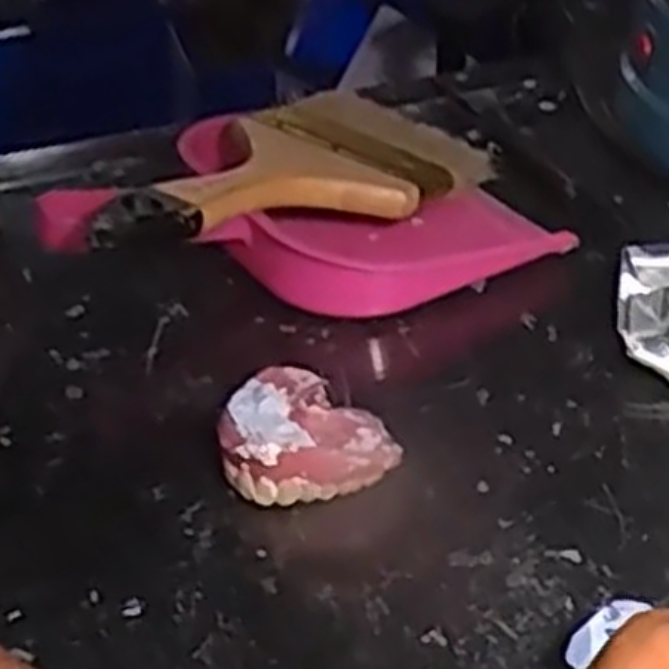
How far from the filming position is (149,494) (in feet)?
1.406

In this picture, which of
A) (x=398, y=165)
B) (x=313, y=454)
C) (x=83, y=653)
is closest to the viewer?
(x=83, y=653)

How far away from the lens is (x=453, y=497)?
0.422 meters

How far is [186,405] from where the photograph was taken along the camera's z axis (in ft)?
1.543

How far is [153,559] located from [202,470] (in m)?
0.044

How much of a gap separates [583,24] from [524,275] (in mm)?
197

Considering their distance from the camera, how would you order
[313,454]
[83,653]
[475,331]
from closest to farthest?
[83,653], [313,454], [475,331]

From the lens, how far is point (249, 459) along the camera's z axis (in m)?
0.410

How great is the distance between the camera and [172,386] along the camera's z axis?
47.9cm

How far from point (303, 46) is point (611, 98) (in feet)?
1.279

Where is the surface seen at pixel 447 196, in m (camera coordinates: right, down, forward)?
(0.053, -0.063, 0.557)

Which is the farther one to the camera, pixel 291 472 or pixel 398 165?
pixel 398 165

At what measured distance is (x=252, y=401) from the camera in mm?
429

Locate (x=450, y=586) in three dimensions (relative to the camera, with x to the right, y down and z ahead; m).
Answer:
(0.038, 0.083, 0.384)

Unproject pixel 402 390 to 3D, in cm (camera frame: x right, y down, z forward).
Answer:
(2.7, 2.3, 47.5)

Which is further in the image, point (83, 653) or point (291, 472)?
point (291, 472)

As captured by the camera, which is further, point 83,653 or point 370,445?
point 370,445

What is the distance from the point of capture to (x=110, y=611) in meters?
0.383

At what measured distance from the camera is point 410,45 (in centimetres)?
96.2

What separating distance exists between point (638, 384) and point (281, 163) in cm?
18.2

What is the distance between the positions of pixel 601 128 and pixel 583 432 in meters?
0.251

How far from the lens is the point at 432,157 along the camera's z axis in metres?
0.580

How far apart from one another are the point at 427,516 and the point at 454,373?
0.287 feet
